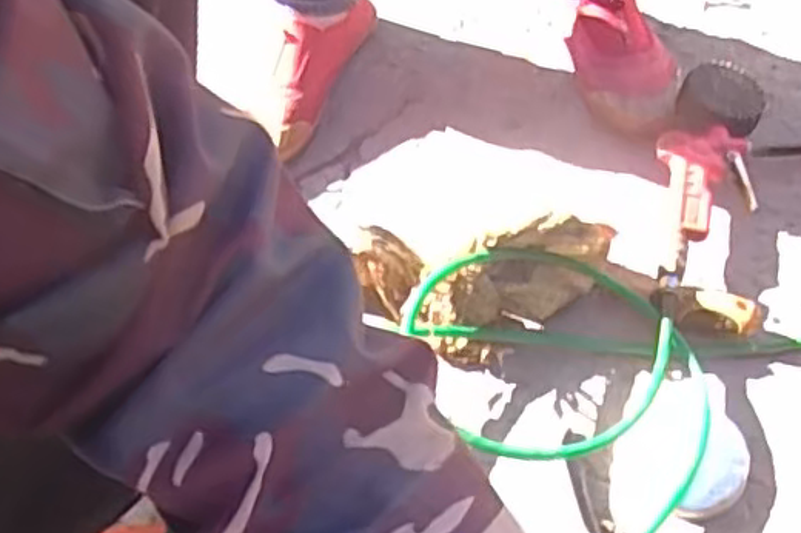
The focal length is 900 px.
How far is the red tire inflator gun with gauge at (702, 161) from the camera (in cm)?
74.0
